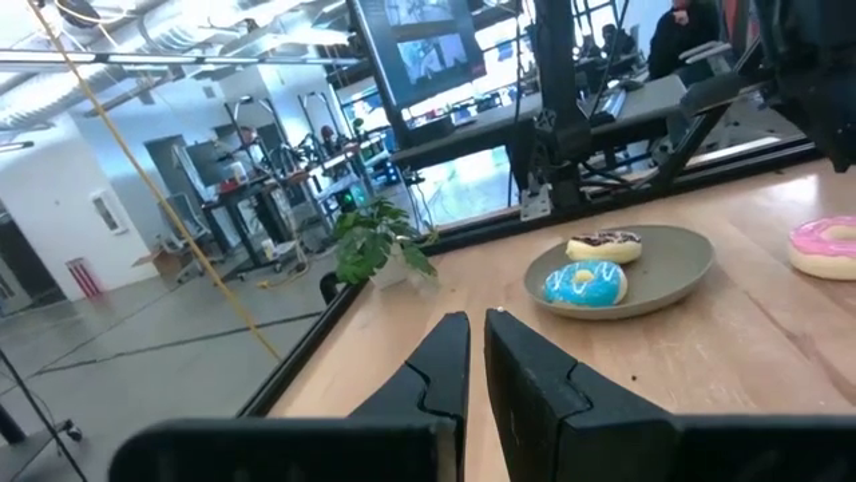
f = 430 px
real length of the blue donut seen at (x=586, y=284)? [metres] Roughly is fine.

Approximately 0.09 metres.

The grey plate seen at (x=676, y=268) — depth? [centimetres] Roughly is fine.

Roughly 45 centimetres.

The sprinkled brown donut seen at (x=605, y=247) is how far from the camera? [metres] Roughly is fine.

Close to 0.49 metres.

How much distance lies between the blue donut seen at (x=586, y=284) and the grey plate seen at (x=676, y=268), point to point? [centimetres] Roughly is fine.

Roughly 10 centimetres.

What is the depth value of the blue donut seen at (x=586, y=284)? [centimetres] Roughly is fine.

Around 44 centimetres.

